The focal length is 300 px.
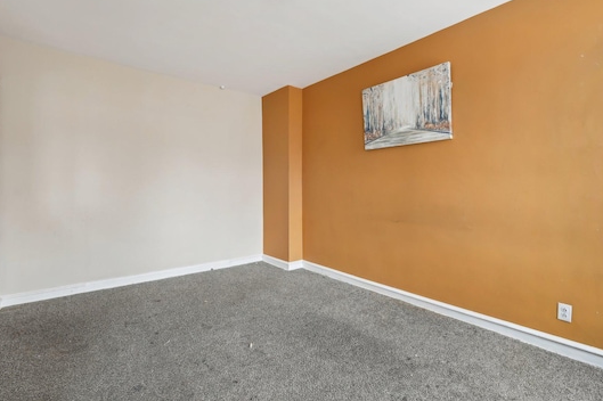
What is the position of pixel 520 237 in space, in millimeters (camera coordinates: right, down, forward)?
(1641, 272, 2297)

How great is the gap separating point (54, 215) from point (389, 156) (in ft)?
11.5

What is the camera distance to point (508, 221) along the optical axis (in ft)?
7.72

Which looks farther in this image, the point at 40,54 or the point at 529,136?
the point at 40,54

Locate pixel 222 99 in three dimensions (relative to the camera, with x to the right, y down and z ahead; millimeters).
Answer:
(-1110, -1426, 4105)

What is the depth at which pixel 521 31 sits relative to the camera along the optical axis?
221cm

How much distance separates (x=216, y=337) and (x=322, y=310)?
99cm

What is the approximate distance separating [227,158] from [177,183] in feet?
2.55

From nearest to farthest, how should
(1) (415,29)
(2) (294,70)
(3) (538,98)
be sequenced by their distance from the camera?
(3) (538,98), (1) (415,29), (2) (294,70)

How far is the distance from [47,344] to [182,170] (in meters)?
2.22

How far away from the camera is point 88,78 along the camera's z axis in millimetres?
3130

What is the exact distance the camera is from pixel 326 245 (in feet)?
12.8

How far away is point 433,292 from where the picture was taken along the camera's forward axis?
9.28 feet

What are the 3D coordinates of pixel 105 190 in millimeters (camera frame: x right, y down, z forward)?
(-2201, -115, 3281)

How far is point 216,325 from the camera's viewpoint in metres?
2.49

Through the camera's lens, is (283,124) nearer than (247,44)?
No

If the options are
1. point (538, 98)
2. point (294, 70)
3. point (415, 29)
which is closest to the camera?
point (538, 98)

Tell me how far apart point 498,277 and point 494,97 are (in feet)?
4.68

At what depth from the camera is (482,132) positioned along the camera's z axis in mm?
2452

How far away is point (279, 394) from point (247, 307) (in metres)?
1.26

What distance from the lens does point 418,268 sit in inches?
116

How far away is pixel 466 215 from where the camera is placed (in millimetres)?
2588
